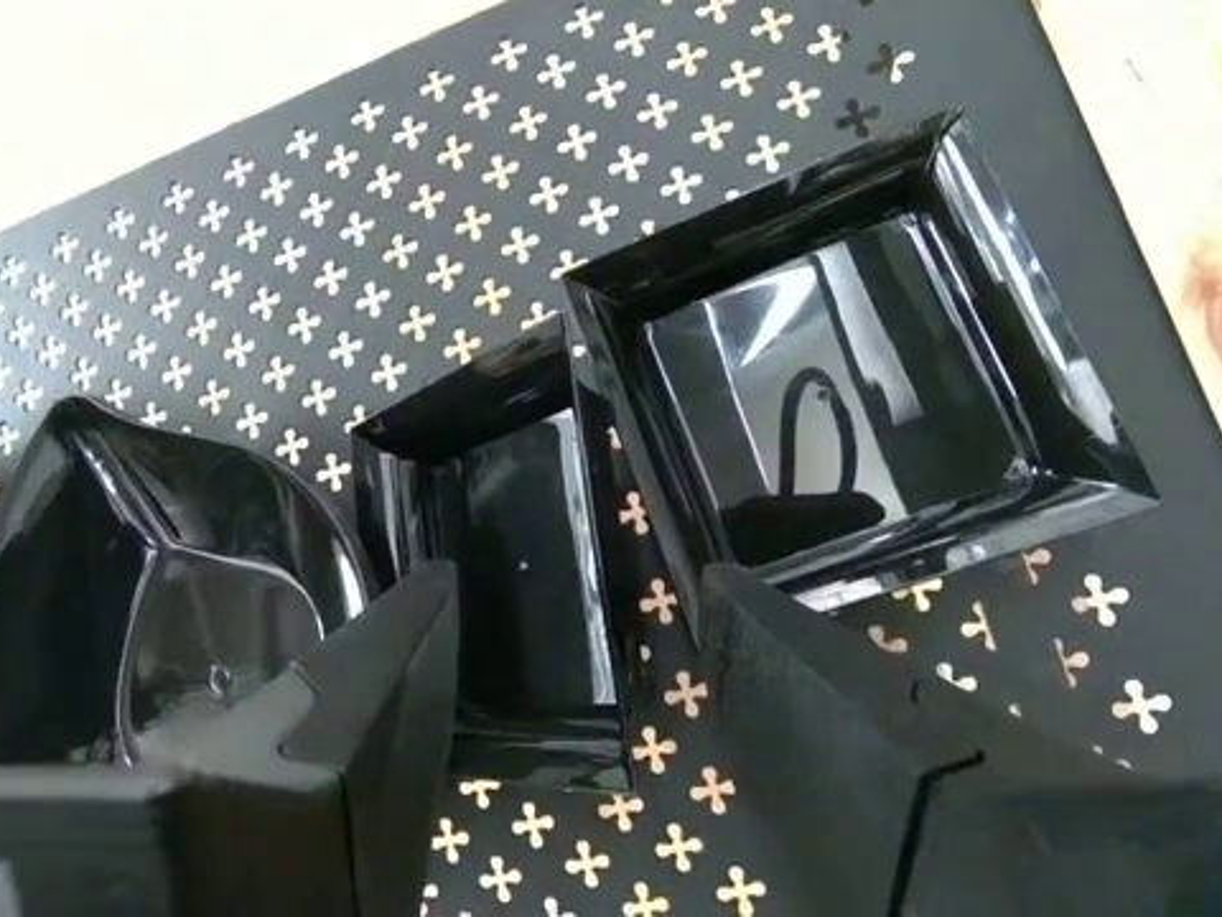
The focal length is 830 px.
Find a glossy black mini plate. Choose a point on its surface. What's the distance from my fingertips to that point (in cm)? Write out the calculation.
Where the fingertips would meet: pixel (594, 610), depth ≈ 11.0 cm
Glossy black mini plate: pixel (871, 429), depth ≈ 13.0 cm
Forward = object depth - fingertip depth = 13.0 - 11.0 = 2.0 cm
Right of the fingertips ≈ 4.6 cm
Down from the fingertips ≈ -2.5 cm
Total distance = √(forward² + right² + down²) = √(2.0² + 4.6² + (-2.5)²) = 5.6 cm
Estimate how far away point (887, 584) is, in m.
0.120
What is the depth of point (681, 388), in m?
0.140
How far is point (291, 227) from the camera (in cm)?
17.6
